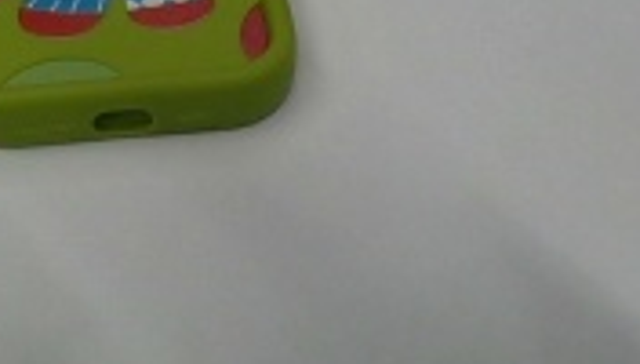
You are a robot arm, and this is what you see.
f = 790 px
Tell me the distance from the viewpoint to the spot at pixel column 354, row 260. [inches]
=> Its depth is about 5.9 in.
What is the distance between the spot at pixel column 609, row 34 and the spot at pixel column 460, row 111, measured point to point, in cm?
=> About 4.4 cm apart.
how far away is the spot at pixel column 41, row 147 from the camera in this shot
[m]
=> Its depth is about 0.157 m.
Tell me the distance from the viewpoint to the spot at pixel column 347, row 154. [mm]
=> 164 mm.
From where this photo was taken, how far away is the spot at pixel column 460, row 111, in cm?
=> 17.4 cm or so.
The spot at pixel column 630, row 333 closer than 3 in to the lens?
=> no
